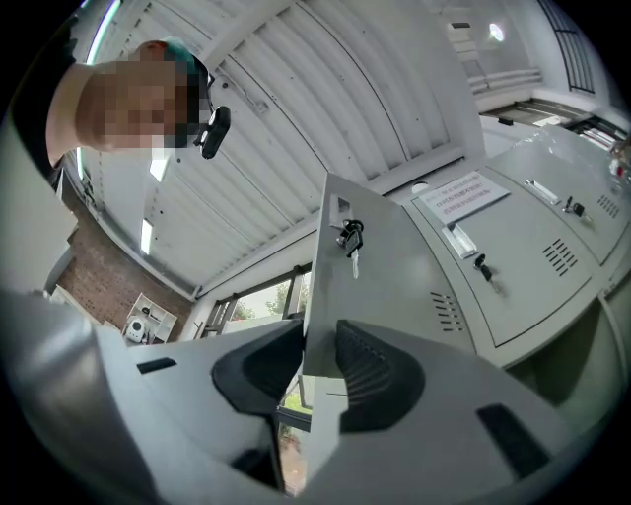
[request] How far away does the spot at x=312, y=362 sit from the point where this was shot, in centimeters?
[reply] 9.2 cm, roughly.
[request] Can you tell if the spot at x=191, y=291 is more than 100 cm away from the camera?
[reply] Yes
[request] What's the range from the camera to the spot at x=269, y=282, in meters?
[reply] Approximately 2.222 m.
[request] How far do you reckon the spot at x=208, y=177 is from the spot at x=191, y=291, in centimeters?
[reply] That's roughly 340.3 cm.
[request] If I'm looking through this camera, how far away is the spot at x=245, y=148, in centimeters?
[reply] That's 121.2 cm.
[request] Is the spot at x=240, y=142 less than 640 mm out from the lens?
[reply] No
